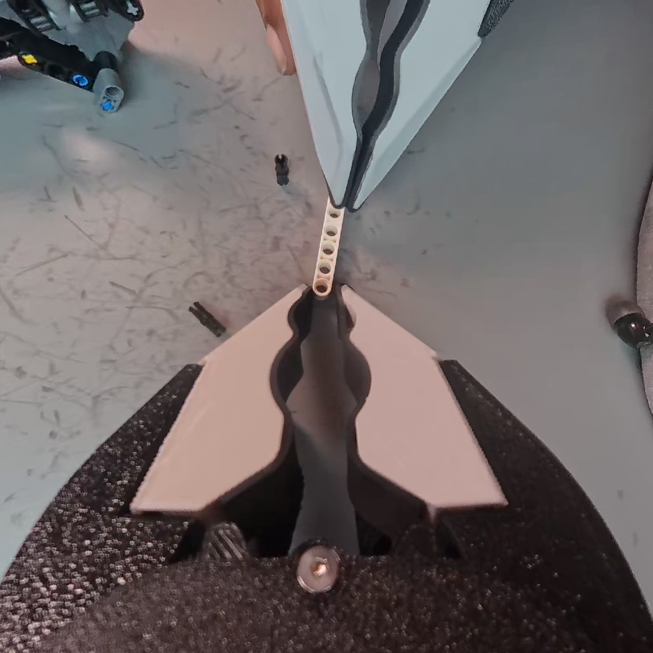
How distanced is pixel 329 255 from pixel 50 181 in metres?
0.117

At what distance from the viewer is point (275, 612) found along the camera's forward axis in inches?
1.86

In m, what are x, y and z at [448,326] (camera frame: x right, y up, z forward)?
(0.053, 0.000, 0.158)

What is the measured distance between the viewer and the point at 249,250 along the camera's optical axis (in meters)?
0.156

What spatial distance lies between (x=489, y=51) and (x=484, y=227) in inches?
3.53

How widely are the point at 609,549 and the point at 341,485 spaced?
0.329 ft

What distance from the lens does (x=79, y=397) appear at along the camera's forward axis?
14.2 cm

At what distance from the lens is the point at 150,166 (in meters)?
0.158

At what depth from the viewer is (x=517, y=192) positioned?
0.170m

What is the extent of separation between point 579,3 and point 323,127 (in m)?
0.173

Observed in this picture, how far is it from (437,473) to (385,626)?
0.092 feet

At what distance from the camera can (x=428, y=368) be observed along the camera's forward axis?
0.309 ft

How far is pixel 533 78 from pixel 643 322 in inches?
4.94

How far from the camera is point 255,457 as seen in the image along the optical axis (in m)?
0.072

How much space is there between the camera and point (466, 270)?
163 mm

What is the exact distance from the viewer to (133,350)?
0.481 feet

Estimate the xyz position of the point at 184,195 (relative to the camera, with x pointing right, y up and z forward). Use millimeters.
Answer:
(-59, 55, 158)

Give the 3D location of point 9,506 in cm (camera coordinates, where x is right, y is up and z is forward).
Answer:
(-11.4, -6.5, 13.5)
